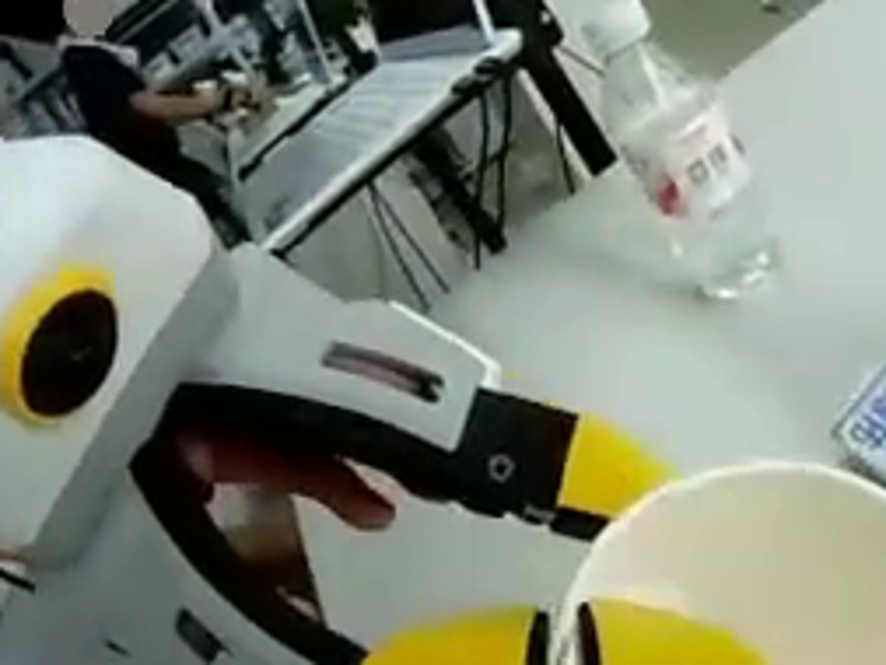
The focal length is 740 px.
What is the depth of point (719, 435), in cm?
33.6
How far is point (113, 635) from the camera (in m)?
0.11
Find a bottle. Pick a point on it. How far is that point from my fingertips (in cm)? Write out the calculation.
Where the fingertips would meet: at (604, 574), depth ≈ 12.8 cm
Bottle: at (674, 138), depth ≈ 35.5 cm
Ahead = object depth − fingertip depth = 35.5 − 12.8 = 22.7 cm
Right of the fingertips ≈ 5.3 cm
Down from the fingertips ≈ -12.2 cm
Distance = √(ahead² + right² + down²) = √(22.7² + 5.3² + (-12.2)²) = 26.3 cm
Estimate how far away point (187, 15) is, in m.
4.28
